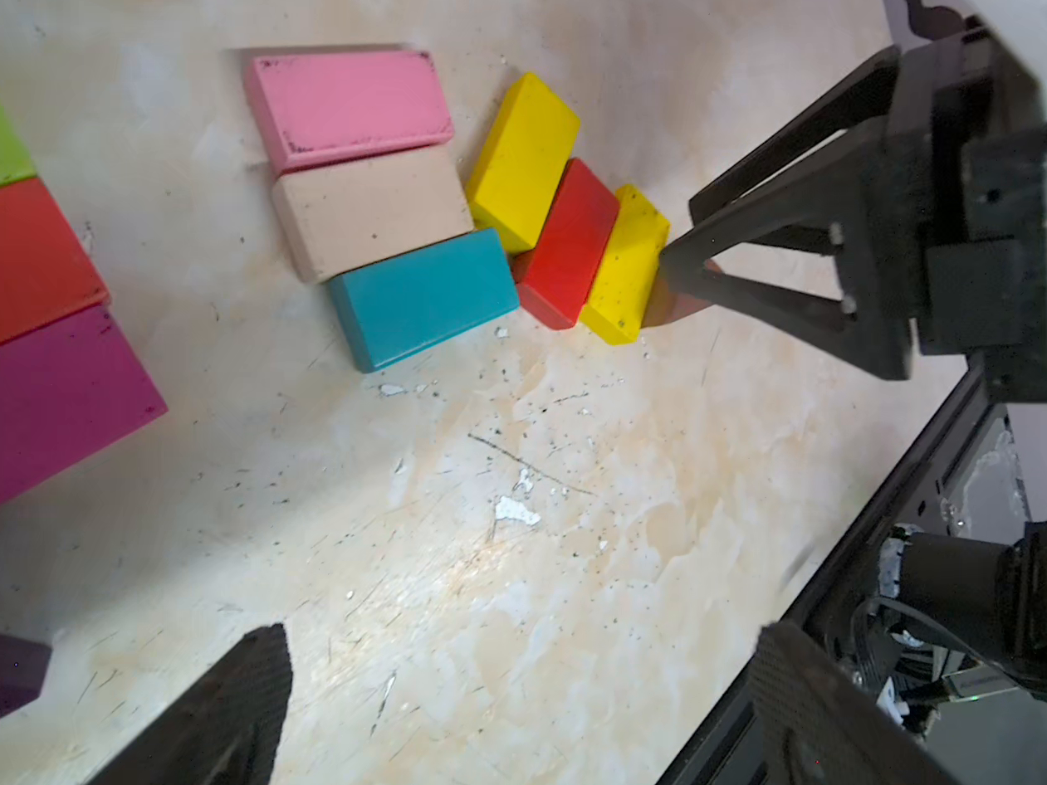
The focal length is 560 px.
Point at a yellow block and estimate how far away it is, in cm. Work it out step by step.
Pixel: (511, 187)
Opposite edges: (483, 148), (560, 181)
Apparent size = √((560 - 483)² + (181 - 148)²) = 84 px
True size ≈ 3.3 cm
Depth = focal length × true size / apparent size = 560 × 3.3 / 84 = 22.0 cm
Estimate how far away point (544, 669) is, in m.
0.213
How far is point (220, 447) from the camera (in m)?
0.157
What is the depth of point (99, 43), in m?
0.148
